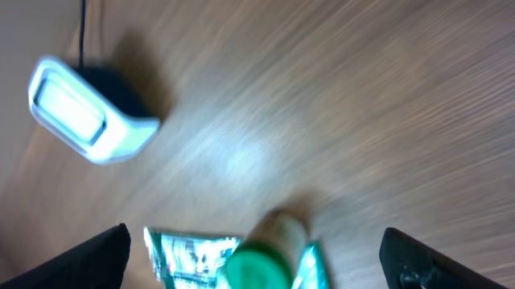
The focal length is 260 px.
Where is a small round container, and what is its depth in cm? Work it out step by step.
Location: (265, 258)
Opposite edges: (241, 244), (298, 264)
Size in pixels = sqrt((298 - 241)^2 + (264 - 244)^2) = 60 px
Physical size: about 5.8 cm
Depth = focal length * physical size / size in pixels = 260 * 5.8 / 60 = 25.1 cm
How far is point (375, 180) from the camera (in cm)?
25.5
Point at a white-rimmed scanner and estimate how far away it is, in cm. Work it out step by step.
Location: (84, 104)
Opposite edges: (63, 140), (115, 73)
Size in pixels = sqrt((115 - 63)^2 + (140 - 73)^2) = 85 px
Physical size: about 10.4 cm
Depth = focal length * physical size / size in pixels = 260 * 10.4 / 85 = 31.8 cm
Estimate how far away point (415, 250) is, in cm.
7.5
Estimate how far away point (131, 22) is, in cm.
32.1
